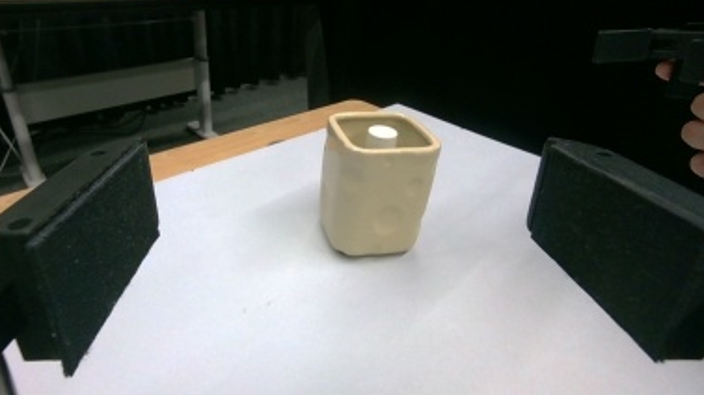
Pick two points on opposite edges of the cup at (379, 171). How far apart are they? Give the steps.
Real size ≈ 13.2 cm
Endpoints: (373, 256), (385, 111)
Apparent size = √((385 − 373)² + (256 − 111)²) = 145 px
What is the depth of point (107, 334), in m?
0.28
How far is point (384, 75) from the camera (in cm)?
150.2
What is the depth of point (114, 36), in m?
1.98
